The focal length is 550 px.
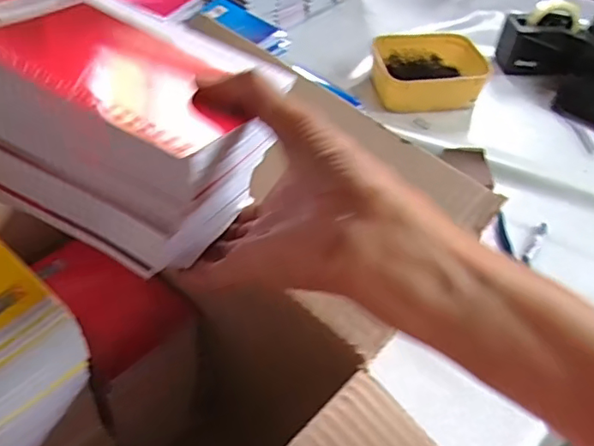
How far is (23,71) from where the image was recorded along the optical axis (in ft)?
0.781

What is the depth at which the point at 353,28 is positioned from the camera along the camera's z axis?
126.5 centimetres

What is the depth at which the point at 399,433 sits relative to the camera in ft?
0.919

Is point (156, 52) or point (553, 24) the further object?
point (553, 24)

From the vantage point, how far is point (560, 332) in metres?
0.212

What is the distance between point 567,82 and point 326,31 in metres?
0.519

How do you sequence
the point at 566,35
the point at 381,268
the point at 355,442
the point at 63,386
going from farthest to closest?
the point at 566,35
the point at 63,386
the point at 355,442
the point at 381,268

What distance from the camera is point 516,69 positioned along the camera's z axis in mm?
1109

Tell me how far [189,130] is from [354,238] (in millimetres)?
85

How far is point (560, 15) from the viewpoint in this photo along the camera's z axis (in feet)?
3.543

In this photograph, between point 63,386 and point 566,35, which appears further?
point 566,35

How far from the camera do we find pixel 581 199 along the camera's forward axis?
864mm

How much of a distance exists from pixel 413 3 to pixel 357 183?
1.263m

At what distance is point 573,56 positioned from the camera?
3.599 feet

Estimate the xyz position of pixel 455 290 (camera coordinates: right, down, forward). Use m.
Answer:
(0.060, 0.025, 0.208)

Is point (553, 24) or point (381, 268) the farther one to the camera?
point (553, 24)

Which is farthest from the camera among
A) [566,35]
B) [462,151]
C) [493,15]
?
[493,15]

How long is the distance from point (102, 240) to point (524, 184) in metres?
0.783

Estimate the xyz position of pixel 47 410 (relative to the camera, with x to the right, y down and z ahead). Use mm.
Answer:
(-157, 118, 348)

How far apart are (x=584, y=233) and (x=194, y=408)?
64.7 cm

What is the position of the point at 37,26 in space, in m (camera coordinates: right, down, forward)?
(-0.126, -0.096, 0.268)

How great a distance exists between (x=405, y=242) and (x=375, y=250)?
12mm

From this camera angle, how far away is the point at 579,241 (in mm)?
844
